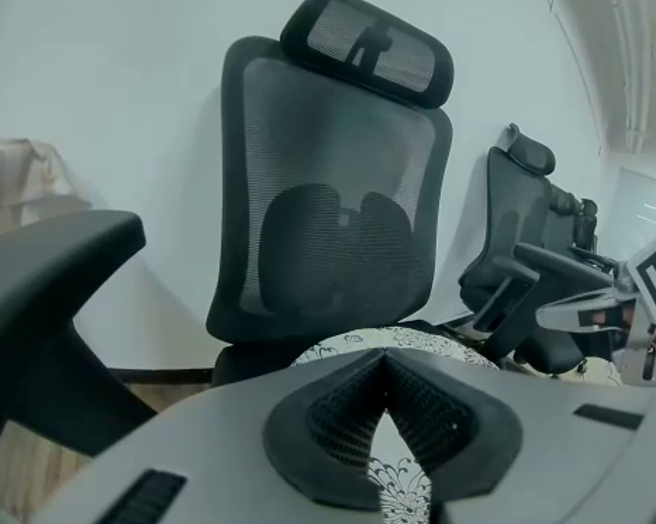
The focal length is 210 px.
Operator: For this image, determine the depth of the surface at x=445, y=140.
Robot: Judging by eye, the surface at x=445, y=140 is 42.7 centimetres from the camera.
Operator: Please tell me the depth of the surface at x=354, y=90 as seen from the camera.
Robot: Measured from the camera, the surface at x=354, y=90 is 34.8 centimetres away.
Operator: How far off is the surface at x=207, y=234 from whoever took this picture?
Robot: Relative to the camera, the surface at x=207, y=234 sits at a depth of 48.2 centimetres.
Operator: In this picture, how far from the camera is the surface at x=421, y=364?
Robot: The distance from the camera to the surface at x=421, y=364 comes out to 8.3 centimetres.
